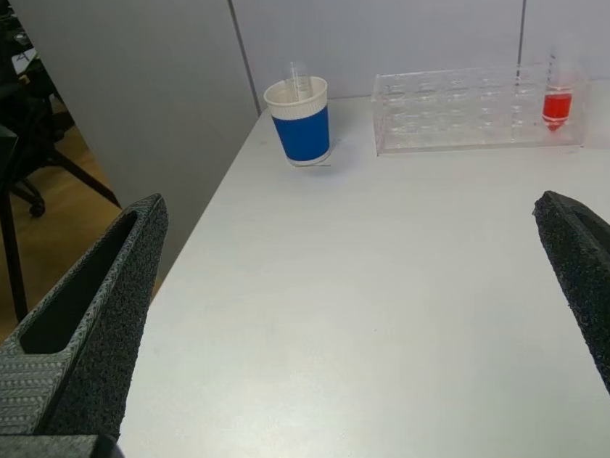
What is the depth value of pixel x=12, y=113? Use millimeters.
about 1796 millimeters
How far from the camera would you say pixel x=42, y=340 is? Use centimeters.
about 8.0 centimeters
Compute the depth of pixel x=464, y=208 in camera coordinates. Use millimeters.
about 485 millimeters
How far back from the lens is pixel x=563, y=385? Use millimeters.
about 322 millimeters
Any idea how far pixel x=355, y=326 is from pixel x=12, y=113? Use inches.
about 74.2 inches
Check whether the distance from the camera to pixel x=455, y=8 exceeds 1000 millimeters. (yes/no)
no
